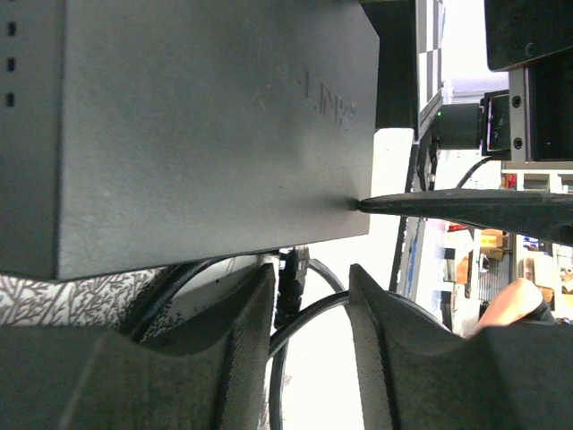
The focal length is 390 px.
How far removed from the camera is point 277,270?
15.9cm

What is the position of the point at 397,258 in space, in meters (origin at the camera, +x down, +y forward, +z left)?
(0.045, 0.392, -0.115)

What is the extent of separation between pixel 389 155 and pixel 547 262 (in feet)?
12.546

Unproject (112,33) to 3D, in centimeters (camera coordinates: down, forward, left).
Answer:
(-2.7, 5.9, 2.6)

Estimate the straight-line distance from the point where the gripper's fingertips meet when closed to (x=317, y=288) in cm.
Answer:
5.4

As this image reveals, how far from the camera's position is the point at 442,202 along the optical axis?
5.91 inches

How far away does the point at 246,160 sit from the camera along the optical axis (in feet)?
0.302

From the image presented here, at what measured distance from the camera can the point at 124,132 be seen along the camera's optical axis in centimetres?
6.2

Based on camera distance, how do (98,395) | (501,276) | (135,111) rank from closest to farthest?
(98,395) → (135,111) → (501,276)

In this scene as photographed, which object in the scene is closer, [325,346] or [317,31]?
[317,31]

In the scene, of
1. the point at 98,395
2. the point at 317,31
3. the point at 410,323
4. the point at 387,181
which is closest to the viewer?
the point at 98,395

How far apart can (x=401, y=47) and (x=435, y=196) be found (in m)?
0.113

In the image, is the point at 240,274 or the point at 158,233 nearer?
the point at 158,233

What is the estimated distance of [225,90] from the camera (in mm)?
84

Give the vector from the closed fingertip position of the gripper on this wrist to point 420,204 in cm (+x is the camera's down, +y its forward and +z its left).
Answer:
(-2.5, 0.5, -4.5)

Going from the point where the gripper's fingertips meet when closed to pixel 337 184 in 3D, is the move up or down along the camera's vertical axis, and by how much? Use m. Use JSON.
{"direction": "up", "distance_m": 0.032}

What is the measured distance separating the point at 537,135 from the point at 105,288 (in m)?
0.189

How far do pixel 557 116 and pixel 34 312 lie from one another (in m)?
0.208

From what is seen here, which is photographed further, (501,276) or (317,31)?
(501,276)

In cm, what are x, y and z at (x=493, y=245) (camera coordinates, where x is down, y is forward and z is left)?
(32.3, 385.7, -217.4)

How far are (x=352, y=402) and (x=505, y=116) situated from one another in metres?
0.384

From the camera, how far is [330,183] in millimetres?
142

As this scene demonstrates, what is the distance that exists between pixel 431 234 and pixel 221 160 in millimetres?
600

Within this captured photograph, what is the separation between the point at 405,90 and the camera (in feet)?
0.763

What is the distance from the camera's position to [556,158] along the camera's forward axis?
170 mm

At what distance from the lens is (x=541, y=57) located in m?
0.155

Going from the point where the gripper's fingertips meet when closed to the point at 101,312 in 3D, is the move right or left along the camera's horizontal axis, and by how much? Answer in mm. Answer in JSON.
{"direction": "left", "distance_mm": 51}
